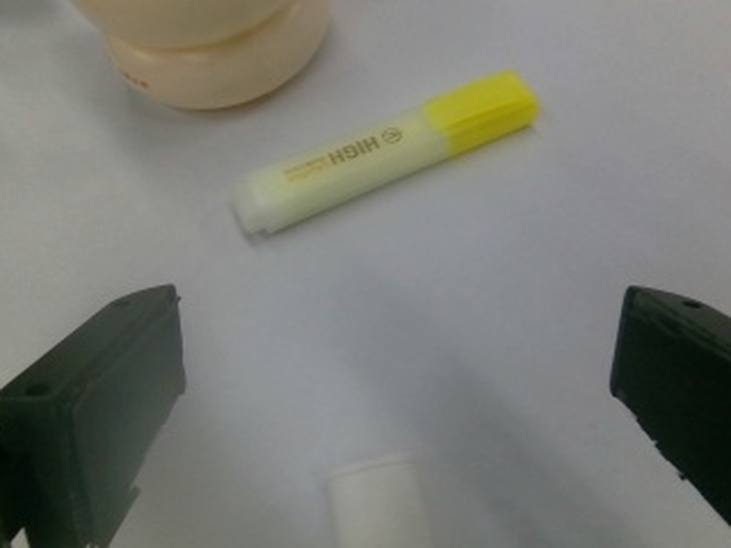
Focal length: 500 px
what is distance between the spot at [645, 97] and the highlighter at [387, 154]
Tell me briefly. Approximately 10.7 centimetres.
what is distance between the white cylinder at [378, 505] and the spot at [311, 133]
Tell me briefly. Approximately 14.4 centimetres.
what is distance between the spot at [243, 133] and the spot at [718, 496]
Tell me briefly. Approximately 19.6 centimetres.
what is distance between the spot at [339, 460] and the spot at [428, 355]
Tell me briefly. Approximately 4.2 centimetres.
Find the distance between the highlighter at [387, 154] and the camera. Tell me briefly. Around 18.3 centimetres.
Tell me the distance between the camera and the white cylinder at [378, 505]. Answer in a sentence. It's roughly 14.1 centimetres from the lens.
